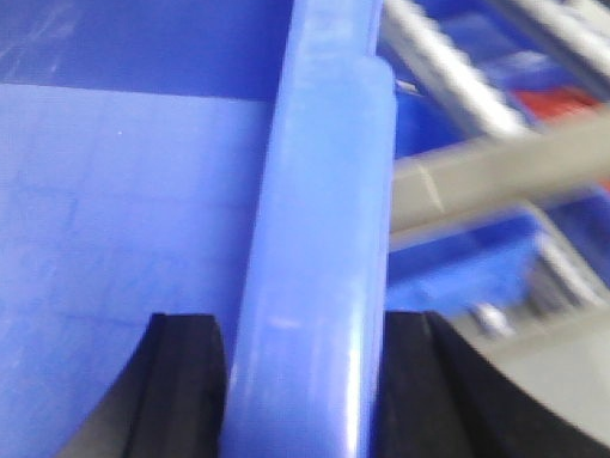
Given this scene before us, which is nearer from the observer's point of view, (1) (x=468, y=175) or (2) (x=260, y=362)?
(2) (x=260, y=362)

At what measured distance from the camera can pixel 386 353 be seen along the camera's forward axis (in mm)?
100

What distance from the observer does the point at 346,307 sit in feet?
0.327

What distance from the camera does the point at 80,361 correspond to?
261mm

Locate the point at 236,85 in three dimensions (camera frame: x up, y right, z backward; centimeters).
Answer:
(7.2, -3.4, -29.0)

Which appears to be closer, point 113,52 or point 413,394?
point 413,394

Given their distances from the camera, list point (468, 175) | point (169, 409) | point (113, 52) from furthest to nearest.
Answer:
point (468, 175)
point (113, 52)
point (169, 409)

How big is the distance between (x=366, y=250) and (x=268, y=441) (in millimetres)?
36

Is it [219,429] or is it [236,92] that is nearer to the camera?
[219,429]

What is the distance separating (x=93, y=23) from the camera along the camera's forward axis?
0.845ft

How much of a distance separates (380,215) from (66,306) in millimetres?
201

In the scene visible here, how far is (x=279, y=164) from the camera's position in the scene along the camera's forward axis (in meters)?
0.113

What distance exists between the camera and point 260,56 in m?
0.282

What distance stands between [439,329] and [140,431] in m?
0.051

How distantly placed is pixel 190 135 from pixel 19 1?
0.324 feet

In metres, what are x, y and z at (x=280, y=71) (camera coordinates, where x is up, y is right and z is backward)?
(0.081, -0.013, -0.299)

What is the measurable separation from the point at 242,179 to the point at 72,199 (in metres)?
0.081

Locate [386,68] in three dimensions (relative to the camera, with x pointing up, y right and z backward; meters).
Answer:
(0.033, 0.017, -0.122)

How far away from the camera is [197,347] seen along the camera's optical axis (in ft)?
0.320

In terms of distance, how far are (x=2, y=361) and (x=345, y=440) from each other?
0.214m

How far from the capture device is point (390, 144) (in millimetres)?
117

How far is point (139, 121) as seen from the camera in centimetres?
29.9

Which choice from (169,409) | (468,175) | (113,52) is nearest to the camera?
(169,409)
